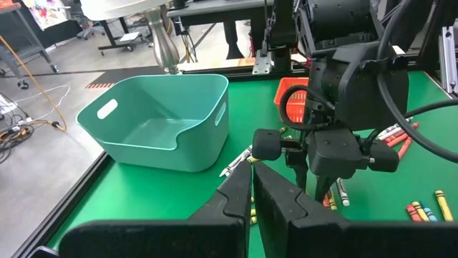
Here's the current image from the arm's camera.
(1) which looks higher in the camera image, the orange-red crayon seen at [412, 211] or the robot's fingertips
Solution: The robot's fingertips.
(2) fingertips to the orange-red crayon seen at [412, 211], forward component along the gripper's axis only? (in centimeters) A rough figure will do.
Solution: 16 centimeters.
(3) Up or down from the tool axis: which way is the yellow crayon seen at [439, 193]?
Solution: Down.
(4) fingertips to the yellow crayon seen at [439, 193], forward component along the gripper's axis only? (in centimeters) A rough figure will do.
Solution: 18 centimeters.
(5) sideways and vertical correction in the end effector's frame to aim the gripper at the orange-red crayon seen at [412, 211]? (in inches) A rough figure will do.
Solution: 9 inches right, 6 inches down.
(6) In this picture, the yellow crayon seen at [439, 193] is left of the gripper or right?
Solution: Right.
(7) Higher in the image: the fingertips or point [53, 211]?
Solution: The fingertips.
